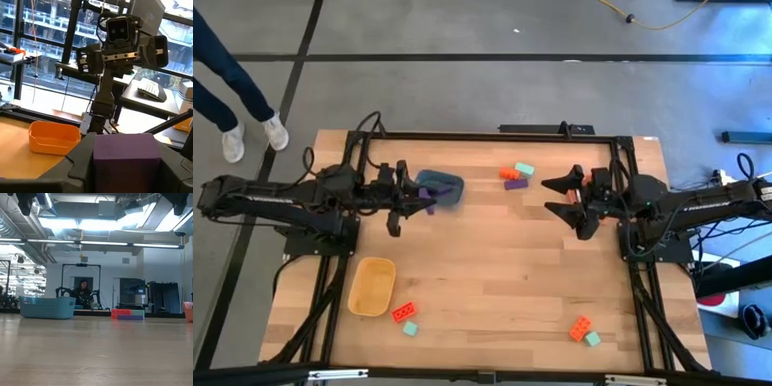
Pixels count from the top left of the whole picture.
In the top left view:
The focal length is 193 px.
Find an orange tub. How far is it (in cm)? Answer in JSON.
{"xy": [52, 137], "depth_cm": 65.5}
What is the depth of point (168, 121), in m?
0.711
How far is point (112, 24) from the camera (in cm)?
40.5
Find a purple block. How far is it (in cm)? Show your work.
Location: (124, 156)
Edges: (94, 173), (155, 173)
Span in the image = 155 − 94 = 61 px
Real span ≈ 2.4 cm
Depth = focal length × real span / span in the image = 193 × 2.4 / 61 = 7.6 cm
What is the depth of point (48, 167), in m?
0.537
